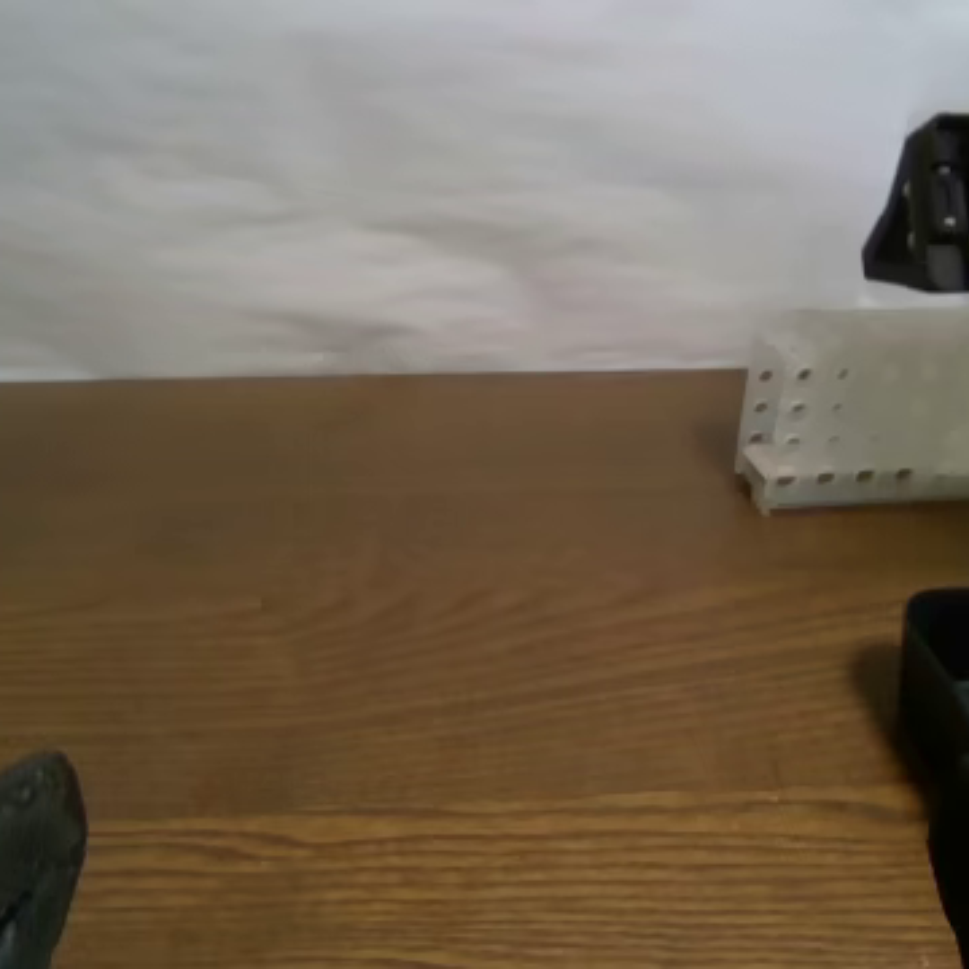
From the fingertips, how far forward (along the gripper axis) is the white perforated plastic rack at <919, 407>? Roughly 360 millimetres ahead of the tips.
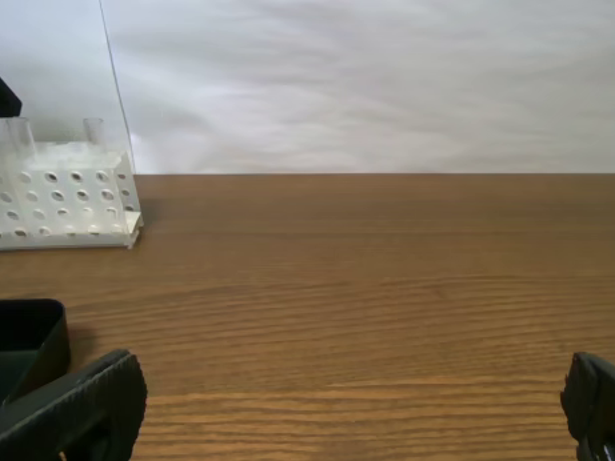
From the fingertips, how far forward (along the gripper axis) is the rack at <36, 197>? Roughly 297 millimetres ahead of the tips.
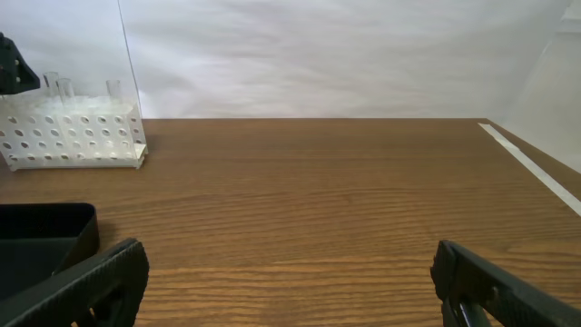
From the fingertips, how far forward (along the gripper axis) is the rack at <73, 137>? Roughly 297 millimetres ahead of the tips.
